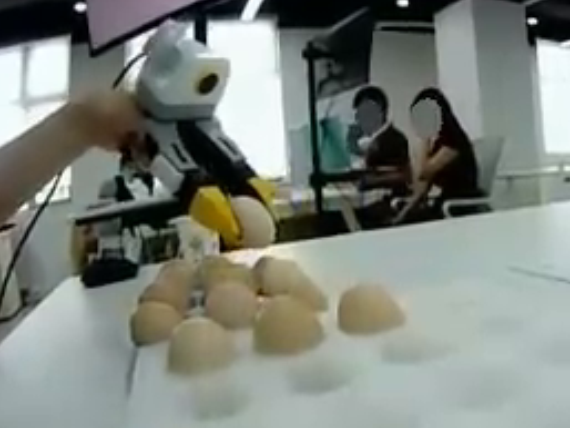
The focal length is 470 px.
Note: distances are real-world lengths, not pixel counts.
The point at (289,151) and the point at (533,271) are 4.43 m apart.
The point at (402,38) and the point at (285,287) are 5.43 m apart.
The point at (278,127) and the point at (429,18) are 2.17 m apart.
The distance between the lens and the point at (289,151) is 4.81 m.
Measured from the camera, the point at (533,271) is 0.45 m away.
